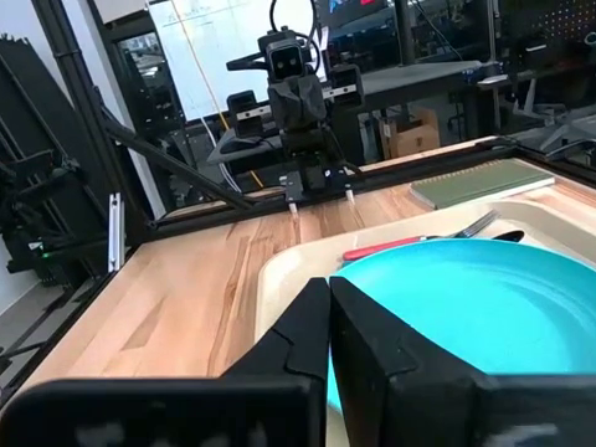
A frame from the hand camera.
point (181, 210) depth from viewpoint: 37 inches
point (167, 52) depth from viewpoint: 122 inches
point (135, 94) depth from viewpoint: 138 inches
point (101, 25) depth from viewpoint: 130 inches
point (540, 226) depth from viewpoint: 19 inches
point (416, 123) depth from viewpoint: 141 inches
